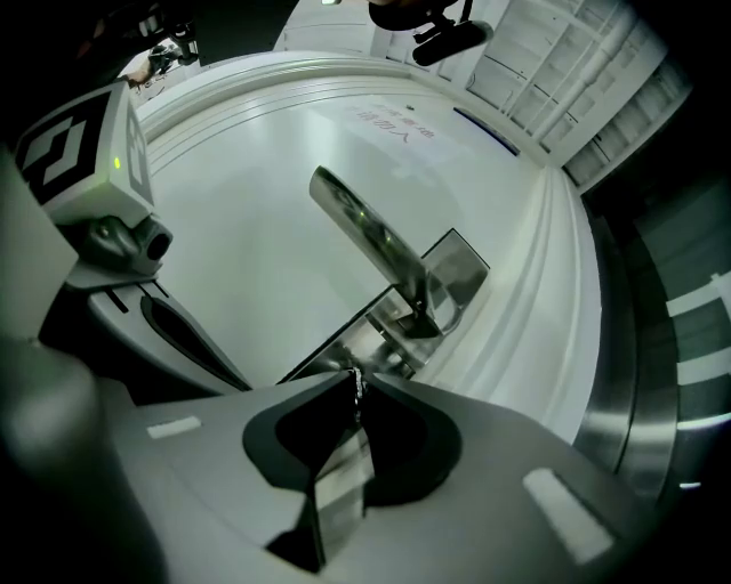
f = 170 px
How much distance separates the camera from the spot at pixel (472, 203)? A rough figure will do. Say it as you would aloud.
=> Twenty-three centimetres.
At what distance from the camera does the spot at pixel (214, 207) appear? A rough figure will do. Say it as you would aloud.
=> Sixteen centimetres.
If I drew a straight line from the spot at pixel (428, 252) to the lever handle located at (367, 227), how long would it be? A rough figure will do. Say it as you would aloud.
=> Eleven centimetres.
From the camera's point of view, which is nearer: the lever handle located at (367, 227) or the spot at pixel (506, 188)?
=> The lever handle located at (367, 227).
